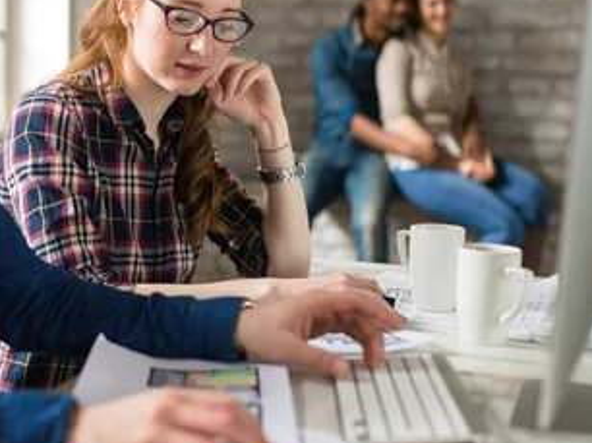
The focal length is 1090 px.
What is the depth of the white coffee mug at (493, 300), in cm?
123.4
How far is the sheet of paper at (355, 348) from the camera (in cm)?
121.3
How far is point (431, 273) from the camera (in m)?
1.42
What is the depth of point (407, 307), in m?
1.43
